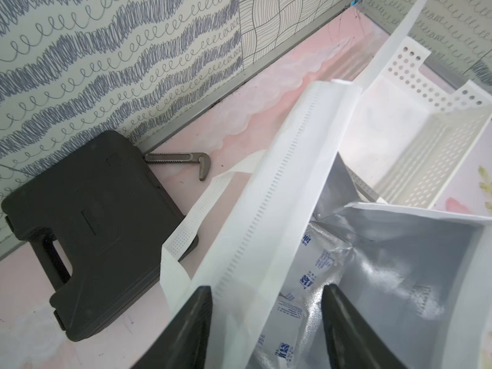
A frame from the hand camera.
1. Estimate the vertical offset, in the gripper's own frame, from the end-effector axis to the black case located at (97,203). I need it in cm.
8.0 centimeters down.
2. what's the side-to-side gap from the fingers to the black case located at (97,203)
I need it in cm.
25.1 centimeters left.
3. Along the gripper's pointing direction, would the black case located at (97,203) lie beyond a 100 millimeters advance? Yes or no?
Yes.
